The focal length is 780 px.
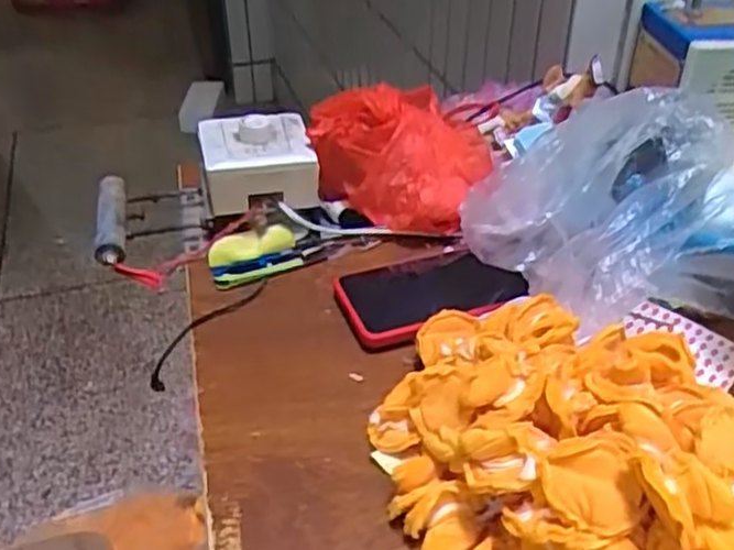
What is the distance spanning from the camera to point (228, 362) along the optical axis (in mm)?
547

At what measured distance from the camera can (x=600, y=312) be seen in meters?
0.50

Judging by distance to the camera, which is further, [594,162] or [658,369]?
[594,162]

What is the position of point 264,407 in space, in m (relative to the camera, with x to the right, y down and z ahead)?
(-0.067, 0.087, 0.513)

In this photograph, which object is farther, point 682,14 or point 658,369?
point 682,14

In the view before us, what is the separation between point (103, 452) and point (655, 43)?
3.762 feet

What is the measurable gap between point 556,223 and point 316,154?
202 millimetres

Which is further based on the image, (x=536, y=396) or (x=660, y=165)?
(x=660, y=165)

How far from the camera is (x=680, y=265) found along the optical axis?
518 millimetres

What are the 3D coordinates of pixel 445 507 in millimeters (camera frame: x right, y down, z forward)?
(42, 124, 412)

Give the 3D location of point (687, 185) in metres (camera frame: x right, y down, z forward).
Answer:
(0.214, -0.060, 0.511)

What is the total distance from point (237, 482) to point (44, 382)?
4.020 ft

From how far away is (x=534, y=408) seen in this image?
0.41 meters

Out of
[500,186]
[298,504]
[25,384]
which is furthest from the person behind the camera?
[25,384]

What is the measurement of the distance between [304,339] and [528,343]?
0.17 metres

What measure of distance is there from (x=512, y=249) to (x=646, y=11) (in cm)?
35.9

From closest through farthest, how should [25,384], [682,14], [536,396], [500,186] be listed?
[536,396], [500,186], [682,14], [25,384]

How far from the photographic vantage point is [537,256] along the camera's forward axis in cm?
51.6

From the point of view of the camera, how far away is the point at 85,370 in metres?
1.57

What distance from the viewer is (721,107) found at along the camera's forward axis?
700 millimetres

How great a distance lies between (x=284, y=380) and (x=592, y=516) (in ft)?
0.80

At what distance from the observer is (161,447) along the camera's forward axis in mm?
1414

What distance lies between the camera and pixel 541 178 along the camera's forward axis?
20.17 inches
